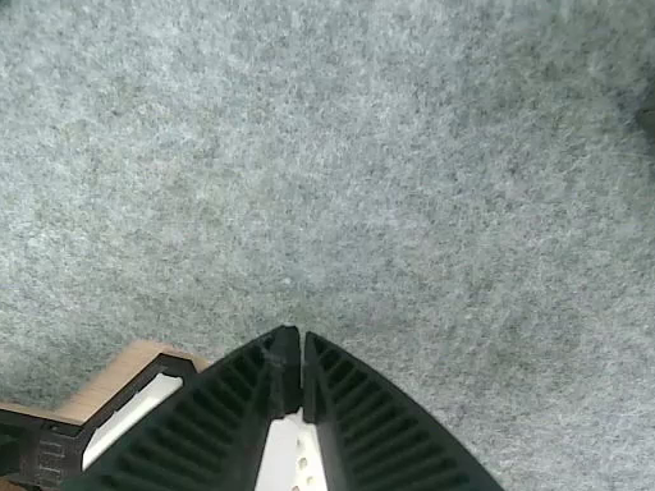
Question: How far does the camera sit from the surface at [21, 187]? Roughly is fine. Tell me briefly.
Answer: Roughly 21 cm from the viewpoint.

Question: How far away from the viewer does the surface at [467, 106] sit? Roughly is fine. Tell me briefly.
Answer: 18 cm, roughly.

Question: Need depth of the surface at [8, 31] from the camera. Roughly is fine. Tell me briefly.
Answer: It's about 18 cm away.

